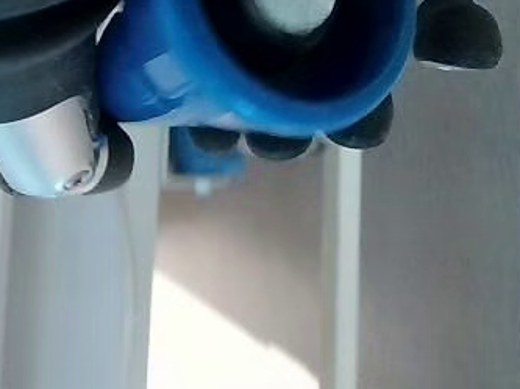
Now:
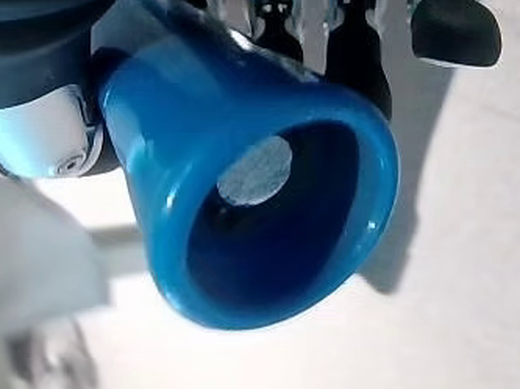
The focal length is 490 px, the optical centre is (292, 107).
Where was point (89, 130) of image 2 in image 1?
on the gripper
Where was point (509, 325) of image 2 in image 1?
out of view
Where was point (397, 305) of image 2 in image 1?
out of view
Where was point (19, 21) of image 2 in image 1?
on the gripper
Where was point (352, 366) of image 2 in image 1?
out of view
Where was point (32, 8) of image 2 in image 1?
on the gripper
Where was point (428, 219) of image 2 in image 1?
out of view
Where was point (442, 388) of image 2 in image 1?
out of view
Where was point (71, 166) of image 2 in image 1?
on the gripper
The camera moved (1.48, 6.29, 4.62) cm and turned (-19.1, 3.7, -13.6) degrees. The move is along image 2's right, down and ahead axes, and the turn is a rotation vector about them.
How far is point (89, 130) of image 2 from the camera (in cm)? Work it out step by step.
In image 1: it moves with the camera, so can't triangulate
Estimated depth ≈ 9.9 cm
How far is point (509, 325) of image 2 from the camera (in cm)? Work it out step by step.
In image 1: out of view, so can't triangulate
Estimated depth ≈ 49.9 cm
